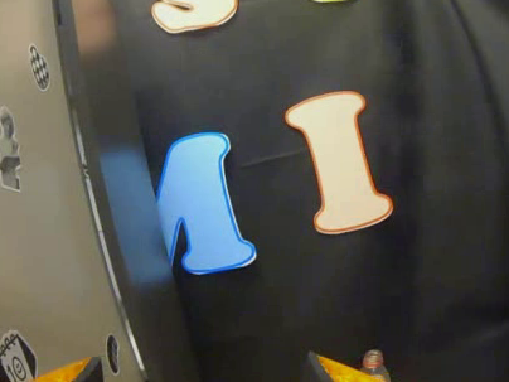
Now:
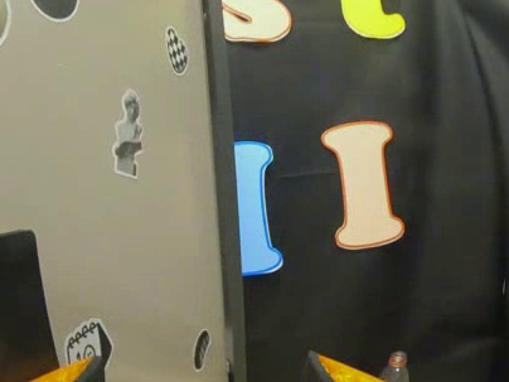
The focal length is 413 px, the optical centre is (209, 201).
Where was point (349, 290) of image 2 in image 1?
[339, 278]
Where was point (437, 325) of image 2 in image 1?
[451, 309]
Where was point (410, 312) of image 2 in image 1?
[416, 296]
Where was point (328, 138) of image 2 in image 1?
[292, 116]
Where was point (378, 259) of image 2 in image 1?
[368, 241]
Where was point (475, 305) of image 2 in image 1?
[490, 285]
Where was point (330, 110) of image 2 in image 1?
[291, 86]
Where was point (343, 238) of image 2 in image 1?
[322, 223]
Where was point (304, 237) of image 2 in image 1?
[278, 225]
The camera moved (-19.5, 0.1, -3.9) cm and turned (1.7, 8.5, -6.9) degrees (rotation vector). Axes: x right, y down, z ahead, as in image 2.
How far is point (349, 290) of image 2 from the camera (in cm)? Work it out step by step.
In image 1: (339, 278)
Lens distortion: too large to triangulate
Estimated depth ~ 87.0 cm
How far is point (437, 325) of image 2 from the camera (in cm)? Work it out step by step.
In image 1: (451, 309)
Lens distortion: too large to triangulate
Estimated depth ~ 85.9 cm
